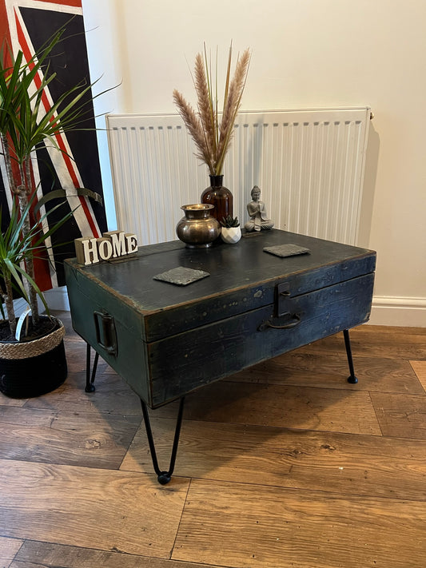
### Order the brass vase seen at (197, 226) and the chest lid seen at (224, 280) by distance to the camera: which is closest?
The chest lid.

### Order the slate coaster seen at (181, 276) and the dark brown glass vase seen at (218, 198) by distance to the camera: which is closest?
The slate coaster.

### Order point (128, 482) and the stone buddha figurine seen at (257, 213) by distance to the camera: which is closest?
Point (128, 482).

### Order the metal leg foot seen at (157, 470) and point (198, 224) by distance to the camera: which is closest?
The metal leg foot seen at (157, 470).

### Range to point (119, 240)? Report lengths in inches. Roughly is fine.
About 61 in.

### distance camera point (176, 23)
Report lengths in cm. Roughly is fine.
About 193 cm.

